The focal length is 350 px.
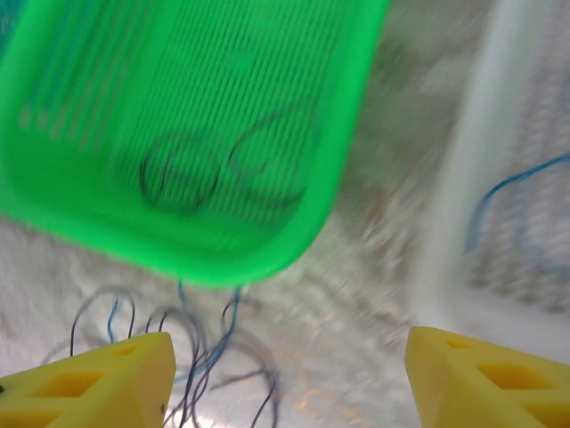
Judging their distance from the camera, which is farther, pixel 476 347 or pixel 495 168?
pixel 495 168

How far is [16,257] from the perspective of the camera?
34.0 cm

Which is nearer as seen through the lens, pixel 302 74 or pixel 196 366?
pixel 196 366

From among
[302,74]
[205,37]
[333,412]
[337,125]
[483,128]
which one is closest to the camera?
[483,128]

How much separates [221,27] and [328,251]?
23.8 centimetres

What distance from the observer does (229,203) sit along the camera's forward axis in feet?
0.97

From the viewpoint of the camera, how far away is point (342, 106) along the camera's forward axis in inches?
7.41

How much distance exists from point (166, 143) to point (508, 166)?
11.08 inches

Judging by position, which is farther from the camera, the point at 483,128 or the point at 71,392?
the point at 483,128

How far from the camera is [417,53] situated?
0.29m

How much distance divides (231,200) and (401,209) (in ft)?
0.45

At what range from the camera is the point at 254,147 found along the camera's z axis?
29.9 centimetres

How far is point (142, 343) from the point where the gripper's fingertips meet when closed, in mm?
37

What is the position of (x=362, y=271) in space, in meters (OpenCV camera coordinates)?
(0.058, 0.043, 0.265)

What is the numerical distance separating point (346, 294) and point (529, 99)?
19.8 centimetres

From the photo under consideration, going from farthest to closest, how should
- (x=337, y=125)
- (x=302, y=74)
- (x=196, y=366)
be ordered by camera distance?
(x=302, y=74)
(x=196, y=366)
(x=337, y=125)

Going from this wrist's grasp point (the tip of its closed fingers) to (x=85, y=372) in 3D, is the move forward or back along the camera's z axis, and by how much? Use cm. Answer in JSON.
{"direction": "back", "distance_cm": 2.2}

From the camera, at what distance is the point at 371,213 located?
0.27 m

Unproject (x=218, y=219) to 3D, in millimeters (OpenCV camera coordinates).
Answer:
(-57, 5, 294)

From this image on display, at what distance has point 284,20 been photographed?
0.32 m

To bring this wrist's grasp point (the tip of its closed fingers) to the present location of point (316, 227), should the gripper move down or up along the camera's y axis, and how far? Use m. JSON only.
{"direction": "up", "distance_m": 0.028}

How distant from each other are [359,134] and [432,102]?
63mm

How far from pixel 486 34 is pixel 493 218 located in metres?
0.15

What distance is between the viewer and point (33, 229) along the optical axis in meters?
0.34

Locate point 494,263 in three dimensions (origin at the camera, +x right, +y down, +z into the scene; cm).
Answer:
(14.5, 3.4, 24.0)

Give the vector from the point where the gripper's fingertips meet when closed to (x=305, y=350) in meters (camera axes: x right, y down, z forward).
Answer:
(0.014, 0.068, 0.170)

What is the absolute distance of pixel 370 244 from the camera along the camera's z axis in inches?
10.54
